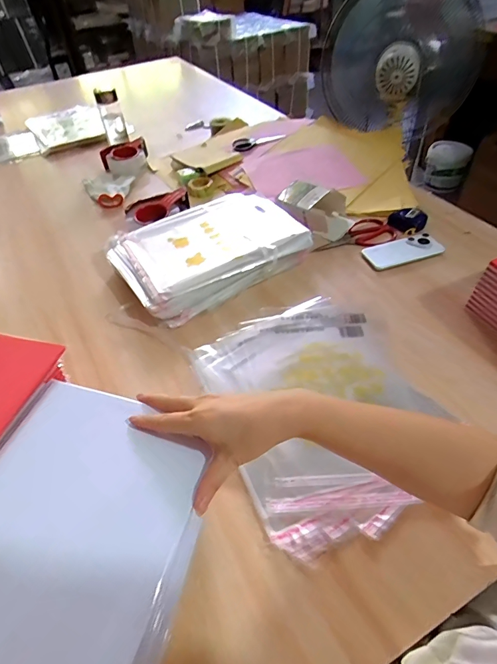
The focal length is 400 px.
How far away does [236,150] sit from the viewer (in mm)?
1269

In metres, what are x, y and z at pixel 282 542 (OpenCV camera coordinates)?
(0.039, 0.244, 0.465)

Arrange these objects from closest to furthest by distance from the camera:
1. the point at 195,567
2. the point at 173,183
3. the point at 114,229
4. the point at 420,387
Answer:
the point at 195,567
the point at 420,387
the point at 114,229
the point at 173,183

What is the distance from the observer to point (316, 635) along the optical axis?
410 millimetres

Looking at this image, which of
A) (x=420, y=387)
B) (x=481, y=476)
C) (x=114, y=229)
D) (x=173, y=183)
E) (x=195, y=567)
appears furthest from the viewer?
(x=173, y=183)

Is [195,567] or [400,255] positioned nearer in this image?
[195,567]

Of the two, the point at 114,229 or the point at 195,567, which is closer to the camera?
the point at 195,567

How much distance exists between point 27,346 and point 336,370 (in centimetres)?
43.9

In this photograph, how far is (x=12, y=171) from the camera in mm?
1332

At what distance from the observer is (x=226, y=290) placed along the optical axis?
2.536 ft

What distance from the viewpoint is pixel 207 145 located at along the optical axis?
1312mm

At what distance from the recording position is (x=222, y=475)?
375mm

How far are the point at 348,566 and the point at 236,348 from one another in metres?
0.356

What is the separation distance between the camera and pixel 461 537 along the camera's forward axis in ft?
1.509

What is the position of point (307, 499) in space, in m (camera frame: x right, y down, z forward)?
(0.073, 0.209, 0.501)

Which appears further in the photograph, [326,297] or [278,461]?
[326,297]

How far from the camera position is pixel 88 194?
1138 mm

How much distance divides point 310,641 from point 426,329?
50.0 cm

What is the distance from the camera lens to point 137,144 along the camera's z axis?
4.133 ft

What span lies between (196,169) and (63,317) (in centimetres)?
62.0

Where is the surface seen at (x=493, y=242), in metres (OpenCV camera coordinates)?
(0.532, -0.194, 0.872)

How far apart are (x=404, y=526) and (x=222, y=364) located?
342 mm

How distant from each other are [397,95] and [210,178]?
0.616 m
